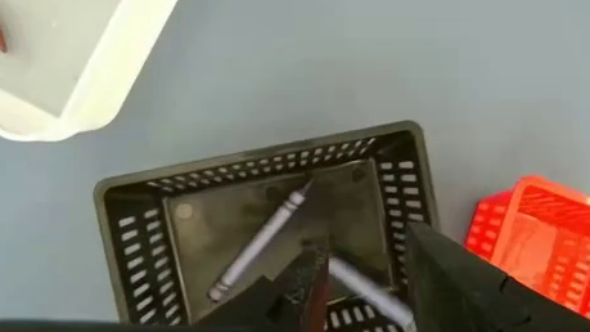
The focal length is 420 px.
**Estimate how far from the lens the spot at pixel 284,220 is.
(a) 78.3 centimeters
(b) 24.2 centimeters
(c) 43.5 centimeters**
(b)

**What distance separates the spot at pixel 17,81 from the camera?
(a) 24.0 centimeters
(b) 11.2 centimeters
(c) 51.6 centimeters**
(a)

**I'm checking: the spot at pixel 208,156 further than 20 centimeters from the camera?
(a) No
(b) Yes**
(b)

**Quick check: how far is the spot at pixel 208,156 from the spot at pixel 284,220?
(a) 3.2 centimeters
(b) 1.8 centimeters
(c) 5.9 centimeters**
(c)

